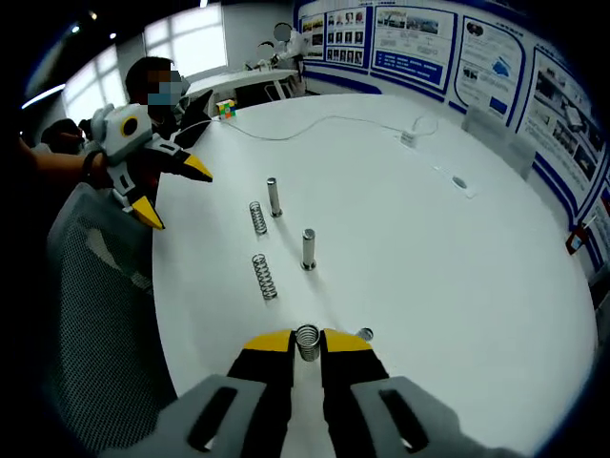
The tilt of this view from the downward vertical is 39 degrees.
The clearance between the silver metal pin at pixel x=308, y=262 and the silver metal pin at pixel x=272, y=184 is 81 millimetres.
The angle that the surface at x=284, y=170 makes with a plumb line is 90 degrees.
